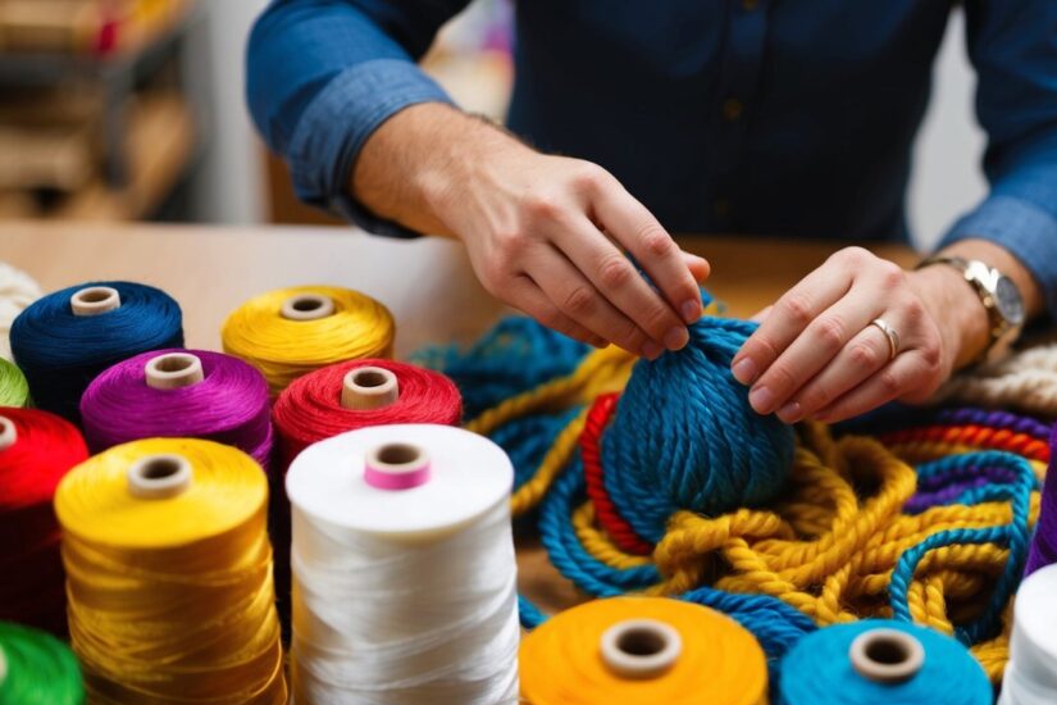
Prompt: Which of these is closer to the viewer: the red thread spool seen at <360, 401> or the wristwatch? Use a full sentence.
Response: Of the red thread spool seen at <360, 401> and the wristwatch, the shallower in depth is the red thread spool.

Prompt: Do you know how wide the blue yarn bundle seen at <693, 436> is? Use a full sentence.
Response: The blue yarn bundle seen at <693, 436> is roughly 8.7 centimeters across.

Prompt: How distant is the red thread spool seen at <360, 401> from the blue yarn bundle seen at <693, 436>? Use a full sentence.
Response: The blue yarn bundle seen at <693, 436> and the red thread spool seen at <360, 401> are 15.9 centimeters apart.

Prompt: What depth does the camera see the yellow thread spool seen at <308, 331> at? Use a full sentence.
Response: In camera coordinates, the yellow thread spool seen at <308, 331> has a depth of 100.0 centimeters.

